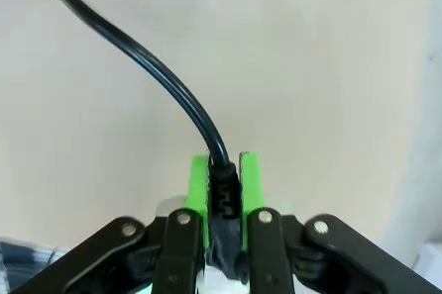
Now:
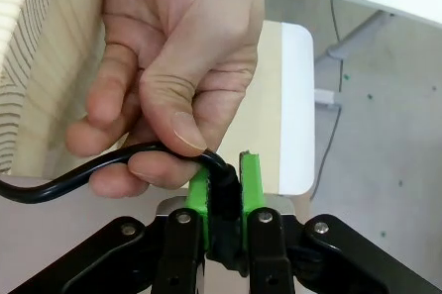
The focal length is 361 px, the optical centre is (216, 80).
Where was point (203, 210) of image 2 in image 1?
on the gripper
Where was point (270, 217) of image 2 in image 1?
on the gripper
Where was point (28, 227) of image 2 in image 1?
out of view
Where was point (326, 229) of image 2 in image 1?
on the gripper
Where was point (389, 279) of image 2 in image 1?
on the gripper
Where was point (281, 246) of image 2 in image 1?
on the gripper
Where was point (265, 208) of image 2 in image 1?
on the gripper
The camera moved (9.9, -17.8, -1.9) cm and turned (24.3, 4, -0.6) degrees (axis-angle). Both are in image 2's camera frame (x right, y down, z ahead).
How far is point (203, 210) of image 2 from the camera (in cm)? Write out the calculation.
In image 1: it moves with the camera, so can't triangulate
Estimated depth ≈ 11.0 cm
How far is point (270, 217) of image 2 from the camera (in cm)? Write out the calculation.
In image 1: it moves with the camera, so can't triangulate
Estimated depth ≈ 10.2 cm
